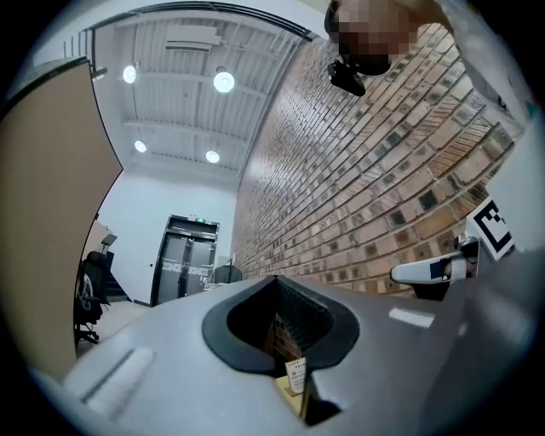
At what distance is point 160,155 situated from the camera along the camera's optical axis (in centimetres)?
471.9

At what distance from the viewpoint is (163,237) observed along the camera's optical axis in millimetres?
3689

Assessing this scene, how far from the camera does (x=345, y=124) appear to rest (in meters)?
0.530

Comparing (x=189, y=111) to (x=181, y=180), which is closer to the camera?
(x=189, y=111)

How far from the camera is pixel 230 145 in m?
4.913

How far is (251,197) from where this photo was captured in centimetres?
239.6

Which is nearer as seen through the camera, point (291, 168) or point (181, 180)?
point (291, 168)

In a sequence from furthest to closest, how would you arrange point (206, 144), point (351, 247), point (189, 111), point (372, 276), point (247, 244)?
1. point (206, 144)
2. point (189, 111)
3. point (247, 244)
4. point (351, 247)
5. point (372, 276)

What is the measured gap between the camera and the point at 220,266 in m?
4.023

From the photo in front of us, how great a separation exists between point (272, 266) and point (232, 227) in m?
4.276

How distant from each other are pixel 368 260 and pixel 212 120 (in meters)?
5.684

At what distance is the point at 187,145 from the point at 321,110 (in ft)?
19.924

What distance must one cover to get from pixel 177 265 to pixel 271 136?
467.8 cm

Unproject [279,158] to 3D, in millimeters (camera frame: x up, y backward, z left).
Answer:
(642, -1355, -68)

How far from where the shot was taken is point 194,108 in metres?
3.279

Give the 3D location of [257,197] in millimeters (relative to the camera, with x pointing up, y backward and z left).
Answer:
(299, -1958, 247)

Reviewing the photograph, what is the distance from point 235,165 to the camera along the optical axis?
233.69 inches

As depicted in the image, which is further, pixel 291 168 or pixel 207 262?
pixel 207 262

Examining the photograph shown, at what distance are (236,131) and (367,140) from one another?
5293mm

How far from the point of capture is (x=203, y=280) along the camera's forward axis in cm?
376.3

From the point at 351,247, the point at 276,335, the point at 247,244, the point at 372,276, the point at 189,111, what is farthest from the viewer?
the point at 189,111

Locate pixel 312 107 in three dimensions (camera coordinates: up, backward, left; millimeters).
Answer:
(894, -844, -323)

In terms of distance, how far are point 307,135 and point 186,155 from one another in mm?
6436
